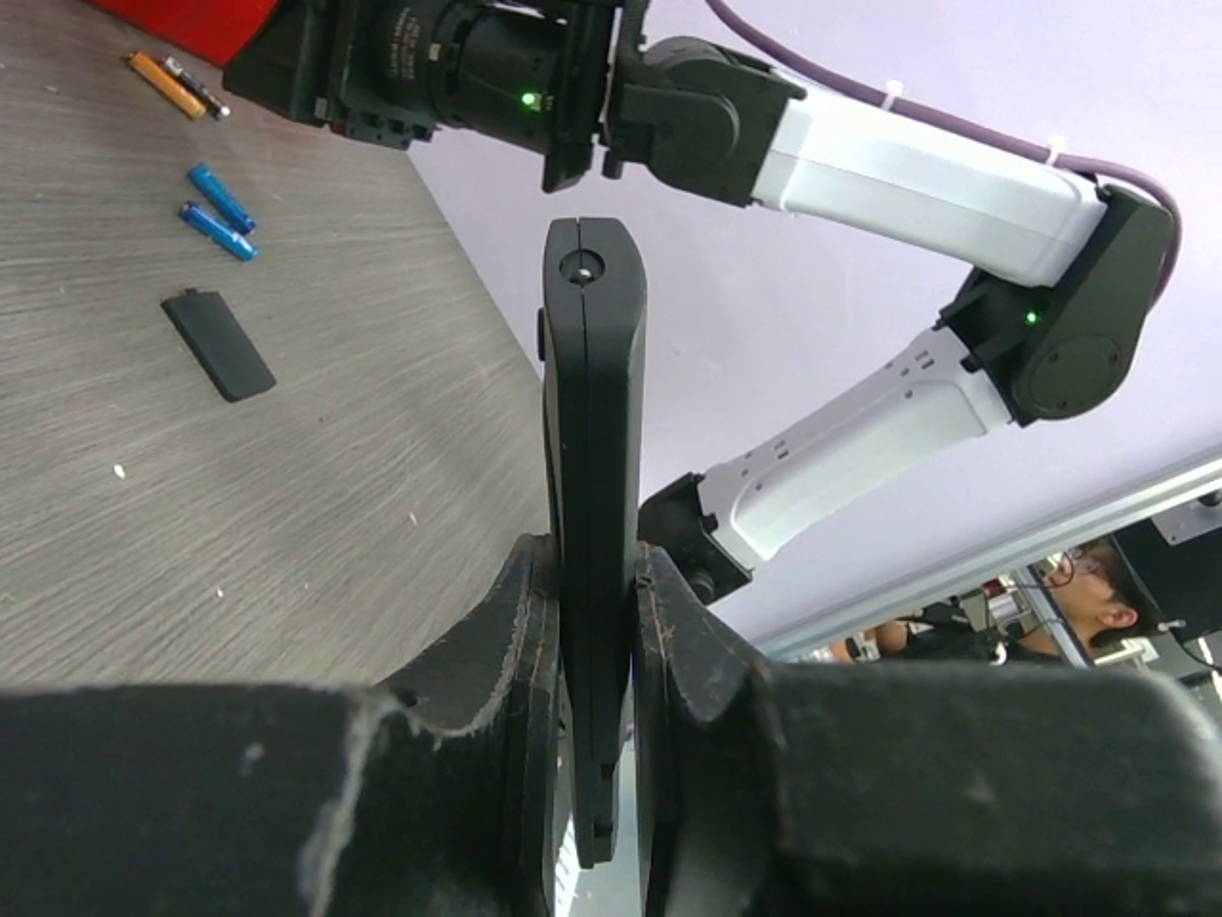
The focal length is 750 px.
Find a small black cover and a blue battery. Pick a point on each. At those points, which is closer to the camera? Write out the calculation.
Small black cover: pixel (201, 316), depth ≈ 37.0 cm
Blue battery: pixel (201, 176), depth ≈ 41.7 cm
Compare the depths: 37.0 < 41.7
Closer to the camera: small black cover
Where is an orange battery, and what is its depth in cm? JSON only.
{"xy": [138, 62], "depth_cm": 41.5}
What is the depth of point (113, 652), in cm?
26.0
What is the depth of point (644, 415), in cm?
83.8
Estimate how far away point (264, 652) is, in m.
0.318
